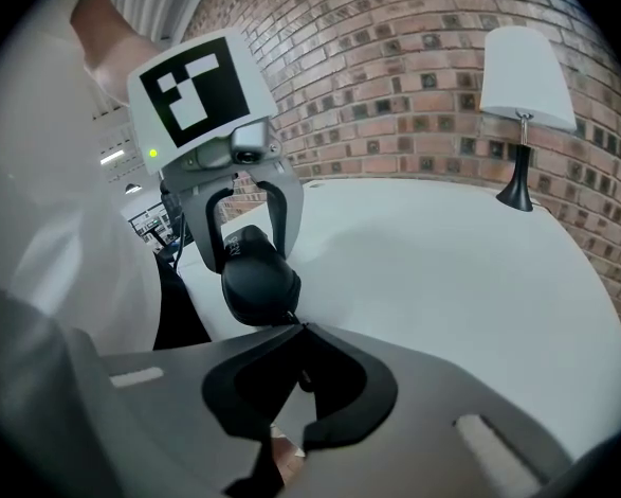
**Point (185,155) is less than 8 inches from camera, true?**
Yes

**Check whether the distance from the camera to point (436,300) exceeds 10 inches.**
No

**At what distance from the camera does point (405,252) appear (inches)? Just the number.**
7.3

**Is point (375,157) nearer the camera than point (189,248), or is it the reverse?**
point (189,248)

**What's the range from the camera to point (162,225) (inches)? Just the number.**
122.4

